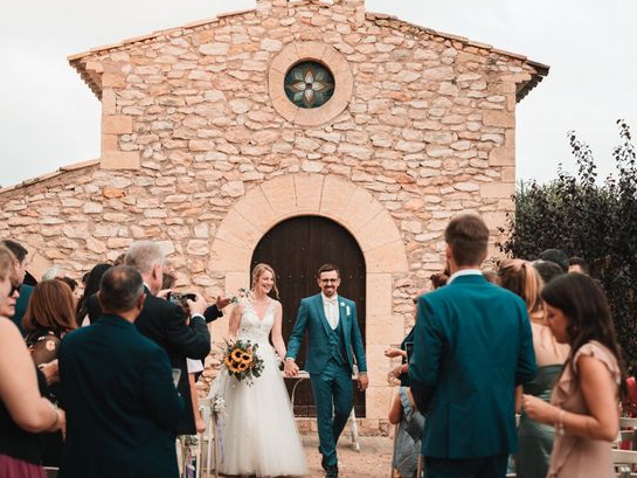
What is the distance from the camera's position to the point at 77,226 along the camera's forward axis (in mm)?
12503

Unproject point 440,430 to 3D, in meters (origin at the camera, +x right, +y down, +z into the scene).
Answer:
(0.54, 0.86, 4.36)

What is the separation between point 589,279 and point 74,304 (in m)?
2.93

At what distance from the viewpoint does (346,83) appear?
1277cm

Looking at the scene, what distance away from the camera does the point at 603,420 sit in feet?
11.8

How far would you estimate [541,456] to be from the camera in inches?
189

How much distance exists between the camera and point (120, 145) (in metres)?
12.7

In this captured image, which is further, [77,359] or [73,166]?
[73,166]

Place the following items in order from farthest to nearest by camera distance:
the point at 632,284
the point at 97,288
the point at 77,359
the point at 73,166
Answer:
the point at 73,166
the point at 632,284
the point at 97,288
the point at 77,359

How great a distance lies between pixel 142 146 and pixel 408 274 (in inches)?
149

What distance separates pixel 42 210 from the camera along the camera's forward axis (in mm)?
12435

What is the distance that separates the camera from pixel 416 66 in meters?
12.8

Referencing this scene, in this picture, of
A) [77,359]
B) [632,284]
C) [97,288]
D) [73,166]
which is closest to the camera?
[77,359]

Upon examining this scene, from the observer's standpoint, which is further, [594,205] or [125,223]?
[125,223]

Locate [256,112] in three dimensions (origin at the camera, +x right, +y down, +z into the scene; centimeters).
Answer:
(-80, -164, 1277)

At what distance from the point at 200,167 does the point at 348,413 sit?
15.2 feet

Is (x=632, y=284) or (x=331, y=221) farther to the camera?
(x=331, y=221)

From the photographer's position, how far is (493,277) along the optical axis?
6.55 meters

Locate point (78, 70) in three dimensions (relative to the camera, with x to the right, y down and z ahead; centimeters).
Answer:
(-317, -223, 1307)

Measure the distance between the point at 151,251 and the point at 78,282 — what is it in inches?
296

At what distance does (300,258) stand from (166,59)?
3126 millimetres

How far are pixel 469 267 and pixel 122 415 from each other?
66.4 inches

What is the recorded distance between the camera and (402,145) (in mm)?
12714
